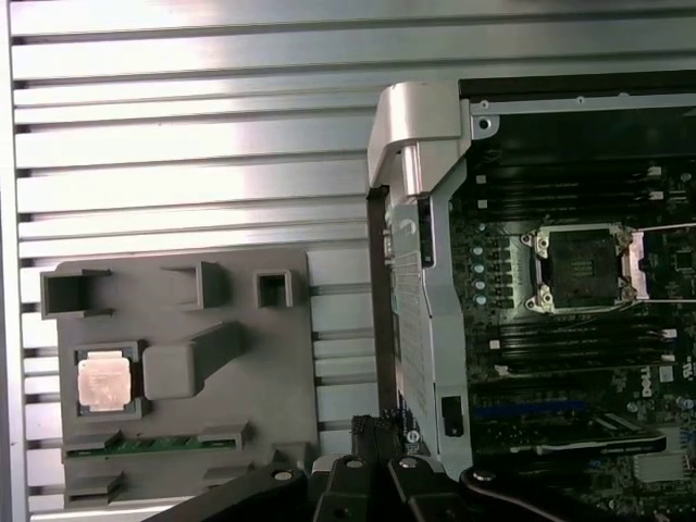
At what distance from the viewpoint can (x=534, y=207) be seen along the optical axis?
365 mm

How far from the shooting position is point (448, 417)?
21.2cm

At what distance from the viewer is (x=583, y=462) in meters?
0.359

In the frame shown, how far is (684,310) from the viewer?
1.208 feet

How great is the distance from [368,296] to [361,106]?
0.558ft

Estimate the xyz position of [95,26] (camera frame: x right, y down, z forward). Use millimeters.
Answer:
(-227, -217, 384)

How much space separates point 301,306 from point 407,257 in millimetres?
135

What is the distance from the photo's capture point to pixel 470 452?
0.689 ft

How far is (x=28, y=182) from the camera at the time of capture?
380 millimetres

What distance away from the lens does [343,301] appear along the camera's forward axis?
38.1 cm

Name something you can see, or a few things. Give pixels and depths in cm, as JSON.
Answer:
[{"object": "thin green strip", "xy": [140, 444], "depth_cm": 35.5}]

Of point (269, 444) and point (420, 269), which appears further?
point (269, 444)

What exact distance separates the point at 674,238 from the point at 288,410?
36.7 centimetres

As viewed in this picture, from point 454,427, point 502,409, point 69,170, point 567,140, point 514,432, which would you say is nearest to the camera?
point 454,427

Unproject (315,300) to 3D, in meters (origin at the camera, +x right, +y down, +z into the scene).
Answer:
(-0.027, 0.030, 0.380)

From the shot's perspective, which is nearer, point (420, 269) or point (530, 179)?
point (420, 269)

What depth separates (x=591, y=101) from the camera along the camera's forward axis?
0.218 meters

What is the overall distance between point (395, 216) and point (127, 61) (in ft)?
0.933
